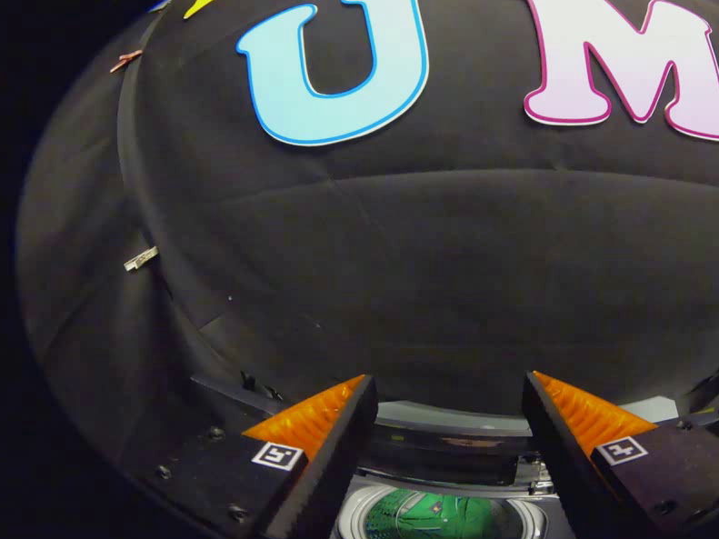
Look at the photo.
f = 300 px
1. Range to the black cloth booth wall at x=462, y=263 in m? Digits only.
0.423
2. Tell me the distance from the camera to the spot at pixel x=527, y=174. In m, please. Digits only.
0.311
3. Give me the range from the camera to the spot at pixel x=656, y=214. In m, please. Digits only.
0.252
